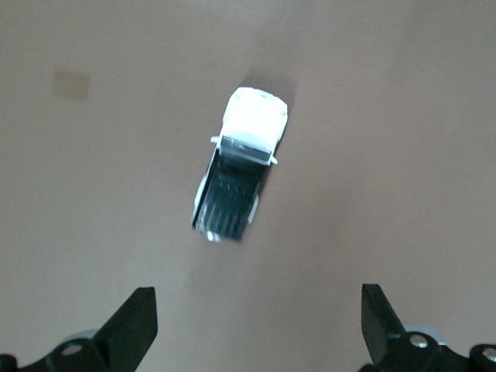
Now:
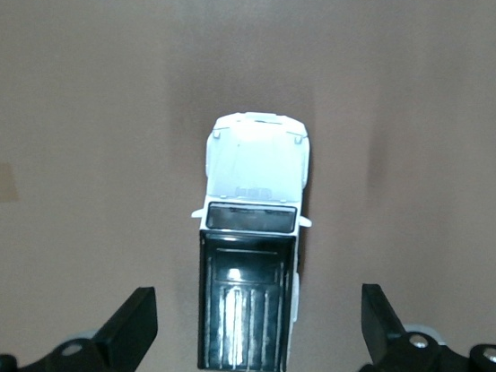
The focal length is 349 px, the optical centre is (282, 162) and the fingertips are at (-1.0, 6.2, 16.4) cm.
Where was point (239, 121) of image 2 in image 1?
[251, 92]
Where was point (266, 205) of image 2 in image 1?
[255, 146]
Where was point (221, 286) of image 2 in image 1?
[220, 182]
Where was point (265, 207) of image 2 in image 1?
[254, 147]
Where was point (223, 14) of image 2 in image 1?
[257, 26]
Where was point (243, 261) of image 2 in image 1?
[237, 170]
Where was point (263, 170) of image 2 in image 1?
[259, 125]
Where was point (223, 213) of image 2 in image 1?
[230, 143]
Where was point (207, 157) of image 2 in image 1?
[227, 108]
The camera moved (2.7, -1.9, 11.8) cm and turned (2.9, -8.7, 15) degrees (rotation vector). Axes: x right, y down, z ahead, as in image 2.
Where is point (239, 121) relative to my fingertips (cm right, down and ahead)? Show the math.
In image 1: (251, 92)
Lens distortion: small
Without the rotation = (251, 92) rotated by (-2.9, 8.7, -15) degrees = (289, 114)
Shift in x = 289 - 239 = 50 px
Pixels from centre = 289 - 282 = 7 px
Depth = (focal length * move right - pixels from centre * move ahead) / shift = (349 * 2.7 - 7 * 11.8) / 50 = (942.3 - 82.6) / 50 = 859.7 / 50 = 17.2 cm
Right of the camera = (x - centre x) * depth / focal length = (239 - 282) * 17.2 / 349 = -2.1 cm
Down from the camera = (y - centre y) * depth / focal length = (121 - 162) * 17.2 / 349 = -2.0 cm
From the fingertips = (right, down, depth) - fingertips = (-2.1, -2.0, 17.2) - (-1.0, 6.2, 16.4) = (-1.1, -8.2, 0.8) cm
Between the fingers? no
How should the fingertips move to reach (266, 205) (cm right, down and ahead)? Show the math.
In image 1: (255, 146)
Lens distortion: small
Without the rotation = (255, 146) rotated by (-2.9, 8.7, -15) degrees = (307, 164)
Shift in x = 307 - 266 = 41 px
Pixels from centre = 307 - 282 = 25 px
Depth = (focal length * move right - pixels from centre * move ahead) / shift = (349 * 2.7 - 25 * 11.8) / 41 = (942.3 - 295) / 41 = 647.3 / 41 = 15.8 cm
Right of the camera = (x - centre x) * depth / focal length = (266 - 282) * 15.8 / 349 = -0.7 cm
Down from the camera = (y - centre y) * depth / focal length = (205 - 162) * 15.8 / 349 = 1.9 cm
From the fingertips = (right, down, depth) - fingertips = (-0.7, 1.9, 15.8) - (-1.0, 6.2, 16.4) = (0.3, -4.3, -0.6) cm
Between the fingers? no
